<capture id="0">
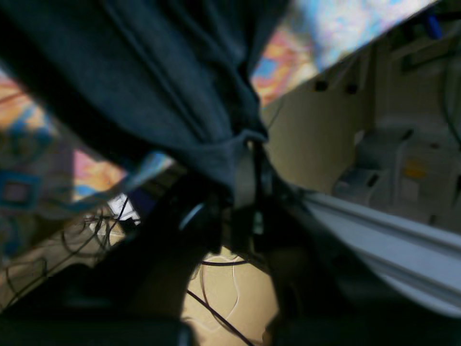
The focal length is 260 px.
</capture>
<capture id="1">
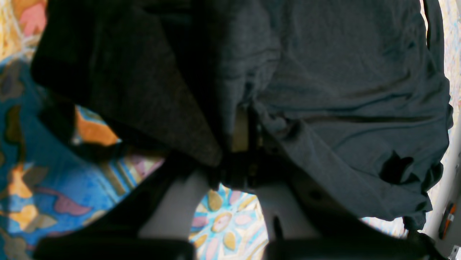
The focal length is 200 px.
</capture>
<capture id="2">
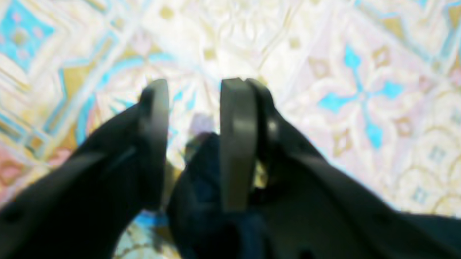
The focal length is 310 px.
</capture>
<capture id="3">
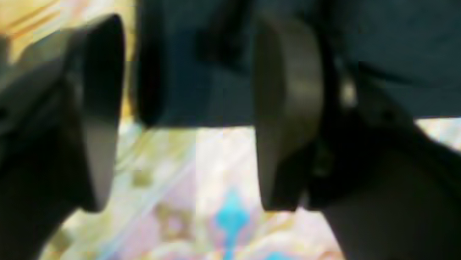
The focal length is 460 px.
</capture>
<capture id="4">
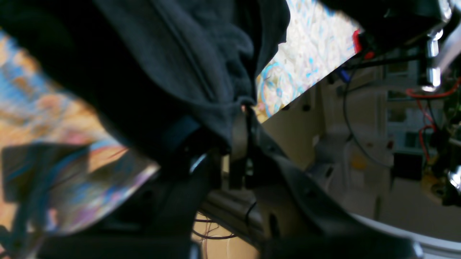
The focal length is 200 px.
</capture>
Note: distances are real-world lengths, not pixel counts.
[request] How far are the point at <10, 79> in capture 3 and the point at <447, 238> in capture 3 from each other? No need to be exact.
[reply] 122 millimeters
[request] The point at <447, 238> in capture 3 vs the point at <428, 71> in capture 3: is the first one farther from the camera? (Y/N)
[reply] N
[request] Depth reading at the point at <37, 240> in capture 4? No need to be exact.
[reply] 120 millimeters
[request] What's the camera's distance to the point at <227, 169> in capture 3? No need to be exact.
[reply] 171 millimeters
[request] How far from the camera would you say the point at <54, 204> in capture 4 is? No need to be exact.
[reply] 126 millimeters
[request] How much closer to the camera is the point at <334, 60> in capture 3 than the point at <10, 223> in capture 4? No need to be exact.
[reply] 26 millimeters
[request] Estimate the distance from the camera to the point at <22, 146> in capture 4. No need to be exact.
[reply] 114 millimeters
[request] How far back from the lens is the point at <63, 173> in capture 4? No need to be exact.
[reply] 129 millimeters
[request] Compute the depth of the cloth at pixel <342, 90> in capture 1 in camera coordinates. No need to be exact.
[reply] 189 millimeters
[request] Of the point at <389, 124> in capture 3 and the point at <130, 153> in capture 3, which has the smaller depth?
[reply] the point at <389, 124> in capture 3
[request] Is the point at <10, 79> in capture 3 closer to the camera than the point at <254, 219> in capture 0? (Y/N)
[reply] N
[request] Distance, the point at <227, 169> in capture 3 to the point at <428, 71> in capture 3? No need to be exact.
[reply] 96 millimeters
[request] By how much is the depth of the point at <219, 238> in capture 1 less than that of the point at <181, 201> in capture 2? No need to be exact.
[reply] 21 millimeters
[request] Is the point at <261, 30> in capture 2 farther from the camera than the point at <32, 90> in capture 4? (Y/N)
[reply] Y
